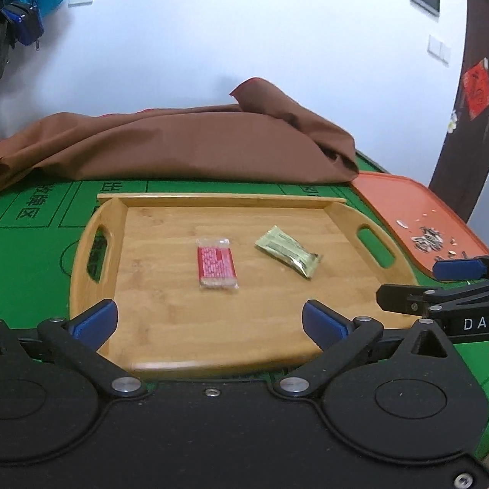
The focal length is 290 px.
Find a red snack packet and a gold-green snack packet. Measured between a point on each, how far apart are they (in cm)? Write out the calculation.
Red snack packet: pixel (216, 263), depth ≈ 29.7 cm
Gold-green snack packet: pixel (288, 251), depth ≈ 31.5 cm
Difference in the image plane ≈ 8.2 cm
Depth difference = 31.5 - 29.7 = 1.8 cm
Distance = √(difference in the image plane² + depth difference²) = √(8.2² + 1.8²) = 8.4 cm
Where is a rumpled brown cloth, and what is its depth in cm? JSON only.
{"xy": [175, 144], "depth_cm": 47.5}
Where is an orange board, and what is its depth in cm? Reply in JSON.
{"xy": [417, 217], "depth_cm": 46.9}
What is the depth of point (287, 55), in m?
0.85
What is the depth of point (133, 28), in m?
0.74
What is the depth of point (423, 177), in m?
1.22
